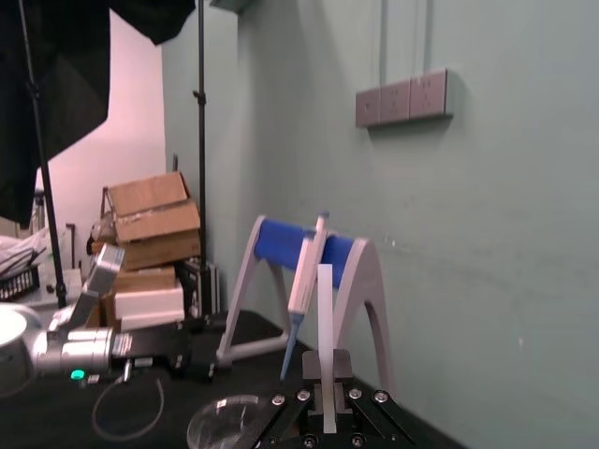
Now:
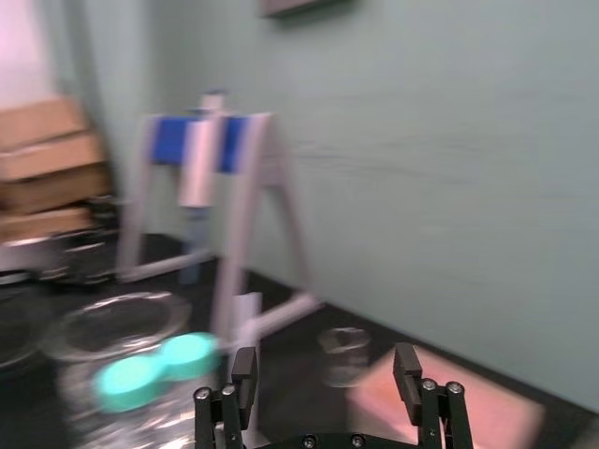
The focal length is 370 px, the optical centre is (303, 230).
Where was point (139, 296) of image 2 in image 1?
[249, 400]
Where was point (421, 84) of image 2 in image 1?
[509, 200]
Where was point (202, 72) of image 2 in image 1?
[297, 164]
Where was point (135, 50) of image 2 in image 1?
[240, 139]
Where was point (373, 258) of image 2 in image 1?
[453, 361]
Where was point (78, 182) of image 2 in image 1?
[176, 245]
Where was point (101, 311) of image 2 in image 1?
[220, 410]
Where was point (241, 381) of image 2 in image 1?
out of view
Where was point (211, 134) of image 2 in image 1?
[317, 251]
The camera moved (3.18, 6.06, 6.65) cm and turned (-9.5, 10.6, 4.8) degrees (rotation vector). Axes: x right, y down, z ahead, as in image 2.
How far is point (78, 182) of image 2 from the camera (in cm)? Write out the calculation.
In image 1: (176, 245)
Lens distortion: small
Corrected for the turn = (176, 245) rotated by (9.5, -10.6, -4.8) degrees = (92, 197)
Disparity in y = 197 - 182 = 15 px
Pixels from centre = 197 - 230 = -33 px
Depth = (focal length * move down - pixels from centre * move ahead) / disparity = (370 * 6.06 - (-33) * 6.65) / 15 = (2242.2 - (-219.45)) / 15 = 2461.65 / 15 = 164.1 cm
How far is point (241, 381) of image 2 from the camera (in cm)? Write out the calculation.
In image 1: out of view, so can't triangulate
Estimated depth ≈ 15.6 cm
